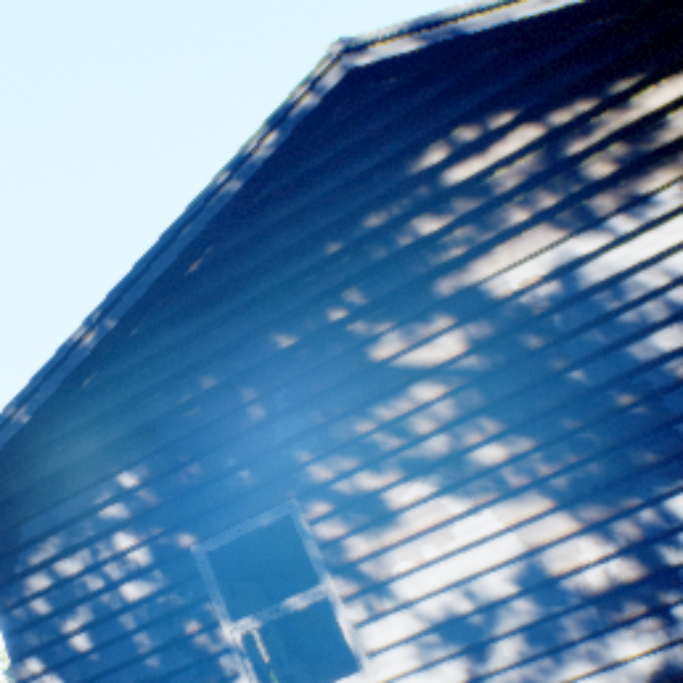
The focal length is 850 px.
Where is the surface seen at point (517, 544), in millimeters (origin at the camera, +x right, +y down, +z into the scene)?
(1284, 1566, 6713)

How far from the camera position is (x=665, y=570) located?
21.3 feet

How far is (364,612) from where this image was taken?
22.2 feet

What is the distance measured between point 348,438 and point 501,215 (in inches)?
85.8

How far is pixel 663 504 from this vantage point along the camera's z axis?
21.7 ft

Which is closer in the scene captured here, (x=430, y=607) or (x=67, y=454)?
(x=430, y=607)

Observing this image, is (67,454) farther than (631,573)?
Yes

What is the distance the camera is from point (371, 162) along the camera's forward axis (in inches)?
310

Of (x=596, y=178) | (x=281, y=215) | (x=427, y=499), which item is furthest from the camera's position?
(x=281, y=215)

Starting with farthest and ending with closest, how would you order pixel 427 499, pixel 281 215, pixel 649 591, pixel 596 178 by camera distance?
1. pixel 281 215
2. pixel 596 178
3. pixel 427 499
4. pixel 649 591

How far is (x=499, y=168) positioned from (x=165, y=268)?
2872mm

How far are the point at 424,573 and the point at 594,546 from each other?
1222 millimetres

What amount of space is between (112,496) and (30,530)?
92 cm

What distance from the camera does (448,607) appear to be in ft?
21.9

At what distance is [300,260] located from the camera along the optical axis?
25.4ft

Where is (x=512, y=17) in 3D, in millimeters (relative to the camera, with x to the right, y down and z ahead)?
(1219, -2462, 7386)

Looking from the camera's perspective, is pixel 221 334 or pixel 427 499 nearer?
pixel 427 499

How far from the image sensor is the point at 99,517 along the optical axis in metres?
7.42

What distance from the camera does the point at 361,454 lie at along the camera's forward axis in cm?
714

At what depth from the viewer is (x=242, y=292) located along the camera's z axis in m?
7.77

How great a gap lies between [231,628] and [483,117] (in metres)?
4.78

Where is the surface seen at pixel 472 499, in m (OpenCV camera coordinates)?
(0.97, 1.26, 6.87)

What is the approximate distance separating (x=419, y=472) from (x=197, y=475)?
1.91 m
